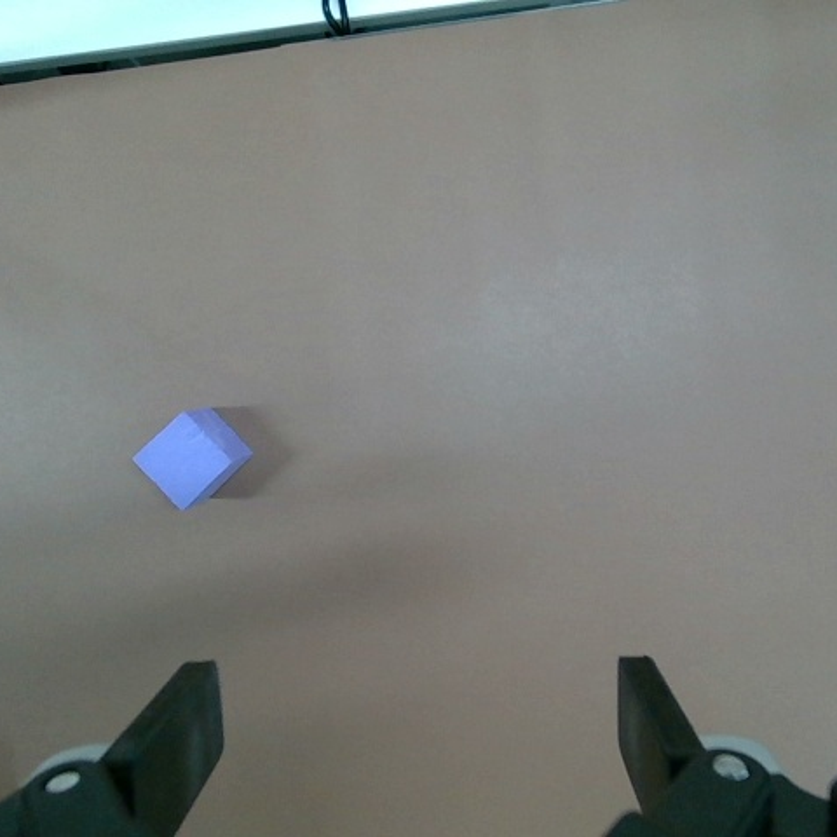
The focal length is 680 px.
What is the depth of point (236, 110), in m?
0.592
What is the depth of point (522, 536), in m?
0.615
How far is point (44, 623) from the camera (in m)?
0.614
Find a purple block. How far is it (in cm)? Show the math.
Location: (196, 452)
Endpoints: (160, 487), (226, 424)
Apparent span = √((226 - 160)² + (487 - 424)²) = 91 px
True span ≈ 7.3 cm
Depth = focal length · true span / apparent span = 680 · 7.3 / 91 = 54.5 cm
